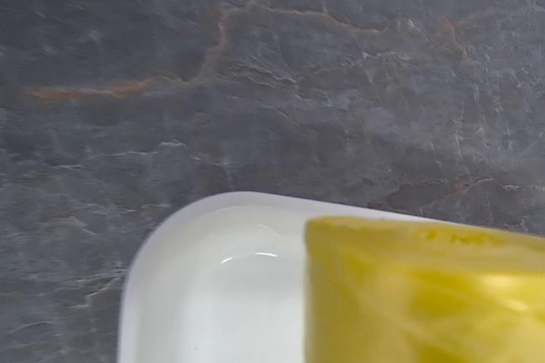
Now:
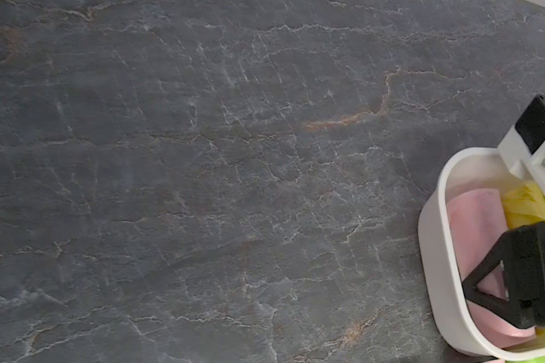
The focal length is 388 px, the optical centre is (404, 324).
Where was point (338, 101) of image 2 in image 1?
[109, 52]
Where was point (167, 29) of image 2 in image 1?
out of view
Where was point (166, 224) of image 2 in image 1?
out of view
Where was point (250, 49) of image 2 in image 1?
out of view
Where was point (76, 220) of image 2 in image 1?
out of view
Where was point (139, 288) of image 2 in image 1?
out of view
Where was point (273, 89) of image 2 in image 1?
out of view
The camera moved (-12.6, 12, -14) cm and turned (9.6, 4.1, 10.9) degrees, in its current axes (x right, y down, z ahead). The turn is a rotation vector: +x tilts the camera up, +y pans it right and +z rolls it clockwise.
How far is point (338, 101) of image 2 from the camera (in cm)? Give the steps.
Match in image 1: (109, 52)
Lens distortion: small, but non-square pixels can throw off triangulation
Depth ~ 34.2 cm
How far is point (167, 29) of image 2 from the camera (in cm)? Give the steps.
Match in image 1: out of view, so can't triangulate
Depth ~ 29.1 cm
